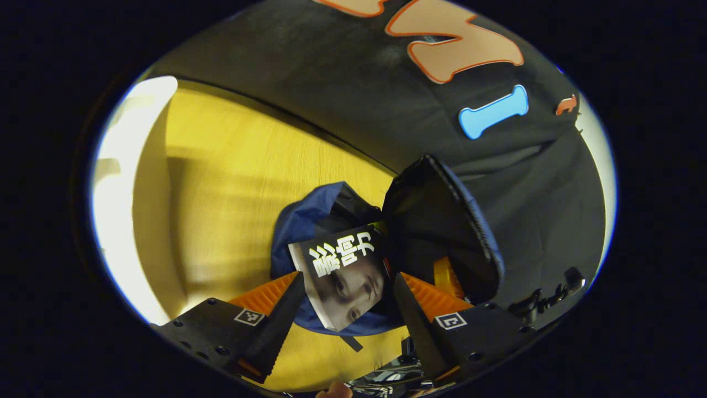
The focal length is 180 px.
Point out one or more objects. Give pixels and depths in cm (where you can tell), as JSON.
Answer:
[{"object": "yellow tabletop", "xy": [221, 182], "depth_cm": 24.9}, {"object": "book", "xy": [346, 276]}]

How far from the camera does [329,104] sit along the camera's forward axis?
33.1 cm

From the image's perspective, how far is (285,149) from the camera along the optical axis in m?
0.38

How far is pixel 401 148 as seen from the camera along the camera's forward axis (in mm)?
505

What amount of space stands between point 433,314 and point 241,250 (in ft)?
0.95

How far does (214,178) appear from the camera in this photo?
23.9cm

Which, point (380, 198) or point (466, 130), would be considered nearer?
point (466, 130)

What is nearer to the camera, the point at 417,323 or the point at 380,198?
the point at 417,323

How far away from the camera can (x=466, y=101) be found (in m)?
0.29

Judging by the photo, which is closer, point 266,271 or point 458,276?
point 458,276

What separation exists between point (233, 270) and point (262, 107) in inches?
16.97

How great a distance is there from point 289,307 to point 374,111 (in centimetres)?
41.7

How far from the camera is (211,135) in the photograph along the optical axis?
243mm

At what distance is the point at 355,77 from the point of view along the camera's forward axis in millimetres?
254

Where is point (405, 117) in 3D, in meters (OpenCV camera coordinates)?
(0.121, -0.229, 0.369)

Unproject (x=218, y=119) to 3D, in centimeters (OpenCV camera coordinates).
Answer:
(-29.8, -20.3, 25.9)

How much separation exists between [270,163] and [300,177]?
7.9 centimetres

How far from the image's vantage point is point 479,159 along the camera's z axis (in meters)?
0.54
